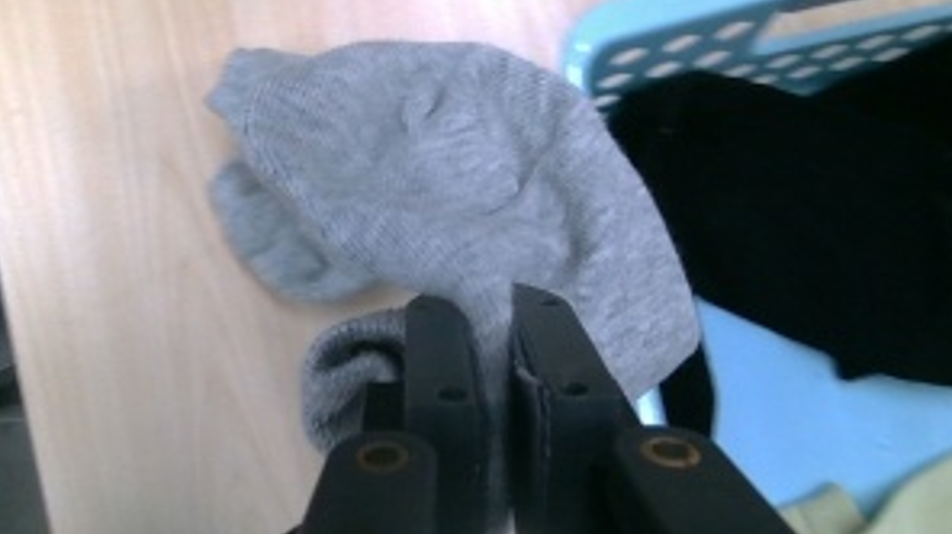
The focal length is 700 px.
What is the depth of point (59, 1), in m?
0.268
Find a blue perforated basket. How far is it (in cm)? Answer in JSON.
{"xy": [812, 429], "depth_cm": 25.0}
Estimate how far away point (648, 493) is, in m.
0.064
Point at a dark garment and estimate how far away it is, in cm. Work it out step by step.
Position in the image: (902, 252)
Opposite edges: (825, 348), (894, 124)
Apparent size = √((894 − 825)² + (348 − 124)²) = 234 px
True size ≈ 8.1 cm
Depth = focal length × true size ÷ apparent size = 700 × 8.1 ÷ 234 = 24.2 cm
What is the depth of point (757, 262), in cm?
24.7
